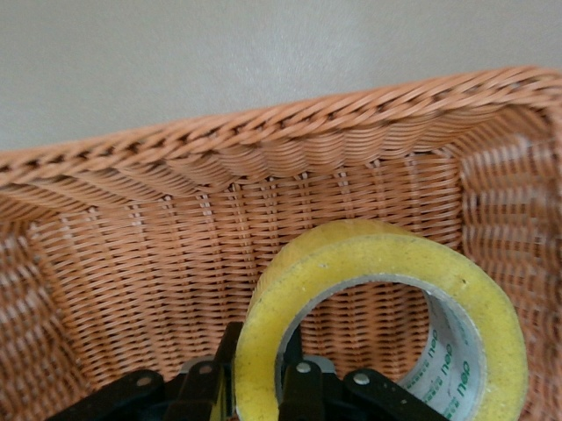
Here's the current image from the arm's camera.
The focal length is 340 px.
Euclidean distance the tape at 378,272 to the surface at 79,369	23 centimeters
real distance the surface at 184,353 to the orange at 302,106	not visible
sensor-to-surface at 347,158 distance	19 centimeters
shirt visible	nope
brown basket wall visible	yep
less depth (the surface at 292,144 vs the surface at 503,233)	the surface at 292,144
